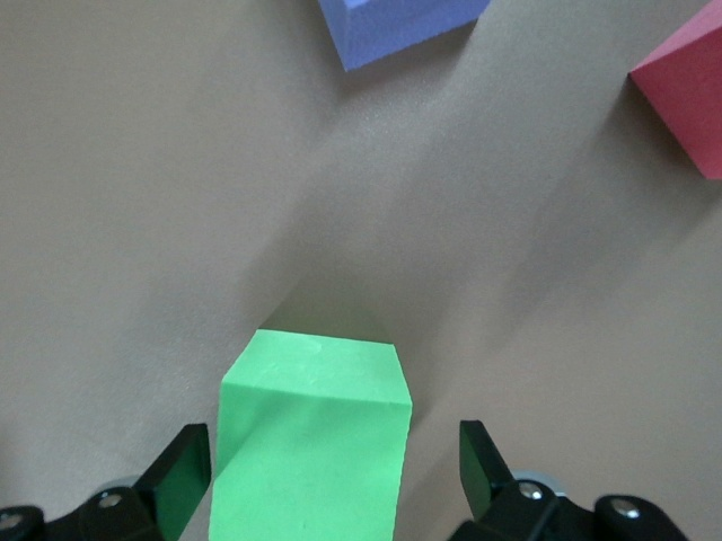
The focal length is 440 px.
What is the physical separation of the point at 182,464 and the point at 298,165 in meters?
0.120

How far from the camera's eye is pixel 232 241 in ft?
0.619

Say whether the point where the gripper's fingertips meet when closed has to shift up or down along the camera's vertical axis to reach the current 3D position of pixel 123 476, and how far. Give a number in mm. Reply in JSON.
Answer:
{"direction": "down", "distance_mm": 37}

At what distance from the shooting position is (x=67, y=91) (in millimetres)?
177

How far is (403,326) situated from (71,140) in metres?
0.161

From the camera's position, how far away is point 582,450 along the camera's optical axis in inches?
8.26

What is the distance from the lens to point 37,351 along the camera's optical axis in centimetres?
19.3

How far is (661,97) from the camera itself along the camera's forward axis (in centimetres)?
17.9

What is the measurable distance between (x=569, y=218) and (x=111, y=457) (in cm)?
23.7

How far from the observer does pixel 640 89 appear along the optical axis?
185 mm

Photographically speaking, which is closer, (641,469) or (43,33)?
(43,33)

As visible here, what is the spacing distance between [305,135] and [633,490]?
0.758ft

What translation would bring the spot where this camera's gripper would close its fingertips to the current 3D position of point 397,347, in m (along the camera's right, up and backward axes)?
(0.026, 0.025, -0.035)

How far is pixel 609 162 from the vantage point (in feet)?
0.620

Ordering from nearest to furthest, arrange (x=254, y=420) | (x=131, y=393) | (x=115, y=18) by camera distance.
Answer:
(x=254, y=420) → (x=115, y=18) → (x=131, y=393)

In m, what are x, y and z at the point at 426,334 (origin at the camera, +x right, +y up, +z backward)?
(0.029, -0.028, -0.198)

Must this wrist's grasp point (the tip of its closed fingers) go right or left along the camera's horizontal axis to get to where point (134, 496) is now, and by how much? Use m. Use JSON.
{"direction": "left", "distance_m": 0.045}

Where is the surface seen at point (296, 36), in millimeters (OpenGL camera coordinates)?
(-27, 96, -175)

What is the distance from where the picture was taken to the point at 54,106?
17.8 cm

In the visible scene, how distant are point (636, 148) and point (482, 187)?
0.070 meters

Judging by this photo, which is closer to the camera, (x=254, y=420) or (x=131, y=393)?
(x=254, y=420)

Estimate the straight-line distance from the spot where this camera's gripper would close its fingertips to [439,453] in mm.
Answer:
69

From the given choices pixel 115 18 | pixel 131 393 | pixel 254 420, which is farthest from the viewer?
pixel 131 393

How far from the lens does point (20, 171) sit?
181 millimetres

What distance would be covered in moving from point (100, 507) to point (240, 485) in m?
0.048

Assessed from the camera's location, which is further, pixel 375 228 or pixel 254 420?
pixel 375 228

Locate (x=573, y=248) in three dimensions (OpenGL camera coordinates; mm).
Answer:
(94, 11, -194)
